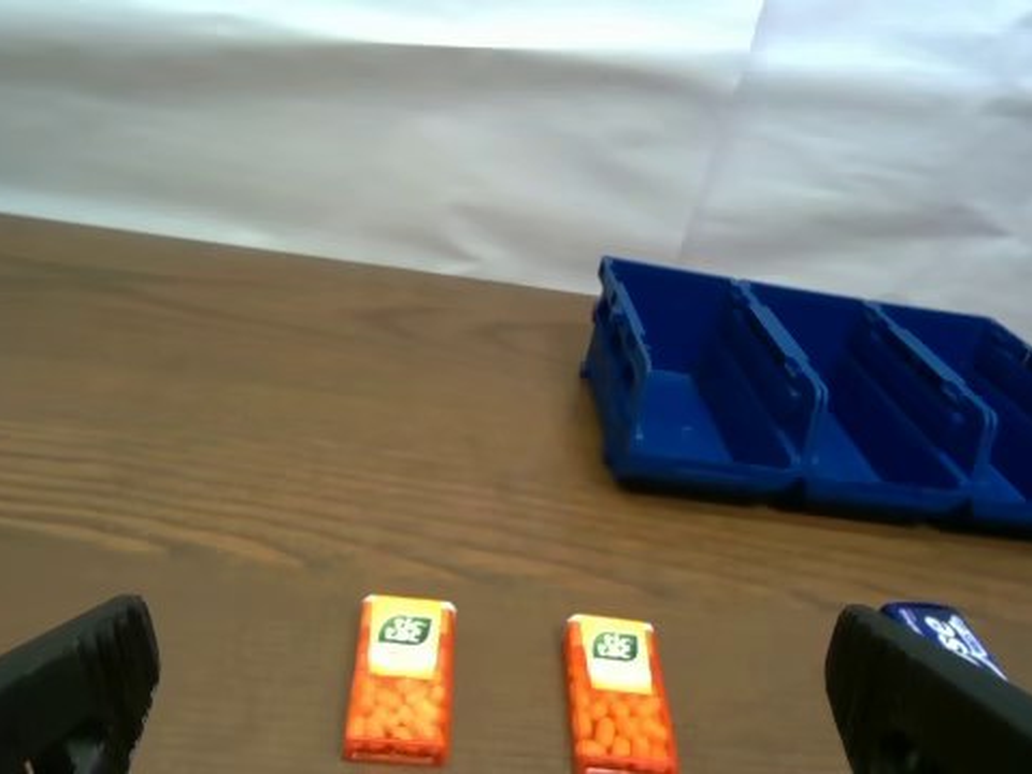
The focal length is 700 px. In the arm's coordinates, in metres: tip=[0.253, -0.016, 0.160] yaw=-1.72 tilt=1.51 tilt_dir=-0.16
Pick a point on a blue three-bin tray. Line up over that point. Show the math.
Blue three-bin tray: at (796, 396)
Spot straight below the gripper: below the picture
Offset right in the picture ≈ 0.178 m
Offset up in the picture ≈ 0.276 m
Picture right, in the arm's axes = (cos(yaw), sin(yaw)) = (cos(-1.72), sin(-1.72)) = (-0.149, -0.989)
Picture up, in the arm's axes = (-sin(yaw), cos(yaw)) = (0.989, -0.149)
Move = offset right × picture right + offset up × picture up = 0.178 × (-0.149, -0.989) + 0.276 × (0.989, -0.149) = (0.246, -0.217) m
Goal = tip + move = (0.253, -0.016) + (0.246, -0.217) = (0.499, -0.233) m
Length of the move = √(0.246² + (-0.217)²) = 0.328 m
Lined up before the move (within 0.02 m)? 0.328 ≥ 0.02, so no
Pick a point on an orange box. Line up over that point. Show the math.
Orange box: at (403, 663)
Spot straight below the gripper: below the picture
Offset right in the picture ≈ -0.009 m
Offset up in the picture ≈ 0.115 m
Picture right, in the arm's axes = (cos(yaw), sin(yaw)) = (cos(-1.72), sin(-1.72)) = (-0.149, -0.989)
Picture up, in the arm's axes = (-sin(yaw), cos(yaw)) = (0.989, -0.149)
Move = offset right × picture right + offset up × picture up = -0.009 × (-0.149, -0.989) + 0.115 × (0.989, -0.149) = (0.115, -0.008) m
Goal = tip + move = (0.253, -0.016) + (0.115, -0.008) = (0.368, -0.024) m
Length of the move = √(0.115² + (-0.008)²) = 0.115 m
Lined up before the move (within 0.02 m)? 0.115 ≥ 0.02, so no
